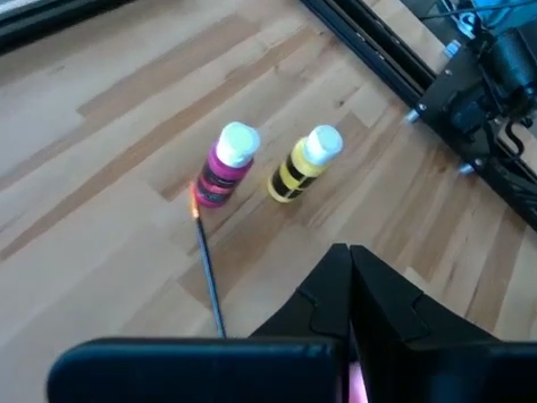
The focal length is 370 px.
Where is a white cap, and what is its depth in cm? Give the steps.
Position in the image: (238, 141)
Opposite edges: (227, 165), (247, 126)
Size in pixels = √((247 - 227)² + (165 - 126)²) = 44 px
True size ≈ 3.2 cm
Distance from the camera = focal length × true size / size in pixels = 370 × 3.2 / 44 = 26.9 cm
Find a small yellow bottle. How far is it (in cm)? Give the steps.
Position in the image: (317, 148)
Opposite edges: (290, 152), (319, 175)
Size in pixels = √((319 - 290)² + (175 - 152)²) = 37 px
True size ≈ 3.2 cm
Distance from the camera = focal length × true size / size in pixels = 370 × 3.2 / 37 = 32.0 cm
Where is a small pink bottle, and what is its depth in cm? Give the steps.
Position in the image: (229, 162)
Opposite edges: (207, 157), (245, 175)
Size in pixels = √((245 - 207)² + (175 - 157)²) = 42 px
True size ≈ 3.1 cm
Distance from the camera = focal length × true size / size in pixels = 370 × 3.1 / 42 = 27.3 cm
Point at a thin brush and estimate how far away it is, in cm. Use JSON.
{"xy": [191, 189], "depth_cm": 33.3}
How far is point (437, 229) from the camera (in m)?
0.45
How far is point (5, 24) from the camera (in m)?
0.30
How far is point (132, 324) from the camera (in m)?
0.27
